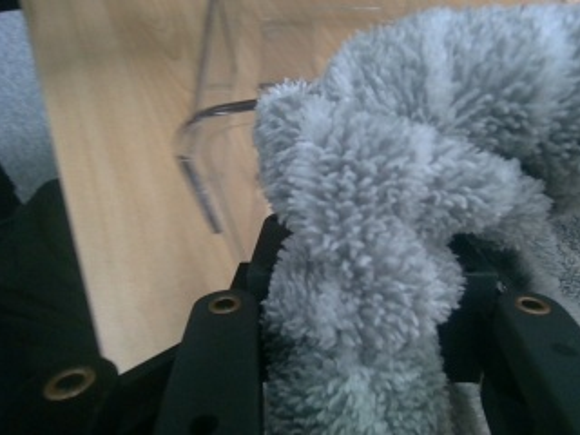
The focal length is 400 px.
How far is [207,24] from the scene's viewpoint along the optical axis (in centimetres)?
32.9

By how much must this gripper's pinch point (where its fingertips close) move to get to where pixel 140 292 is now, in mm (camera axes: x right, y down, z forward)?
(-99, 35, 111)

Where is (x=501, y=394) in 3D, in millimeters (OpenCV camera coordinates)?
(37, 31, 67)

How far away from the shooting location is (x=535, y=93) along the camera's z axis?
6.6 centimetres

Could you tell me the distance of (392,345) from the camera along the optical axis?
0.065m

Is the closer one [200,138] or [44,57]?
[200,138]

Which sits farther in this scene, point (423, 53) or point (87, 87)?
point (87, 87)

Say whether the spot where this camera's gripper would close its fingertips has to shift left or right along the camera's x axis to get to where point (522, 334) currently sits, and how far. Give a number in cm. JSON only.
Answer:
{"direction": "right", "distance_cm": 2.1}

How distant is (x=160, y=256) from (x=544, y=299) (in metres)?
0.203

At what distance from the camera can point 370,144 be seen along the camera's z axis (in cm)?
6.9

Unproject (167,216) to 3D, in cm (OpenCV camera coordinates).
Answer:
(-7.3, -0.1, 24.5)

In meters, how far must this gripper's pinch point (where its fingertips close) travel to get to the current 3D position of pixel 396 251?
0.045

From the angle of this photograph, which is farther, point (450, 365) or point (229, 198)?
point (229, 198)

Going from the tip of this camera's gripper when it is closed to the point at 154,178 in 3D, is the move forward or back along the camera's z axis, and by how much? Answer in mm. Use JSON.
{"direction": "forward", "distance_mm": 146}

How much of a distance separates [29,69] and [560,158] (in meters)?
1.456

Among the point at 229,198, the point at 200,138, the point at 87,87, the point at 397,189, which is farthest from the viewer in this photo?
the point at 87,87

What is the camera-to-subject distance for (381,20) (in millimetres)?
327

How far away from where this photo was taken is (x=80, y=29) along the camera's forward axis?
32.9 centimetres

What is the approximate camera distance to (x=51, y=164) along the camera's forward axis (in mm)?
1036

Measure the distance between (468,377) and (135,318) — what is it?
0.602ft

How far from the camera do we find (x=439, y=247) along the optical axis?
0.072 meters

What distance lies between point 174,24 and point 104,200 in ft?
0.554

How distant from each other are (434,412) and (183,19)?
351 millimetres

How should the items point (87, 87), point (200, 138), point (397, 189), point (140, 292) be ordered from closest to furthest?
point (397, 189), point (140, 292), point (200, 138), point (87, 87)

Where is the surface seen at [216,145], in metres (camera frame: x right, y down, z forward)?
(-0.049, -0.048, 0.269)

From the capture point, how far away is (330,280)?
0.069m
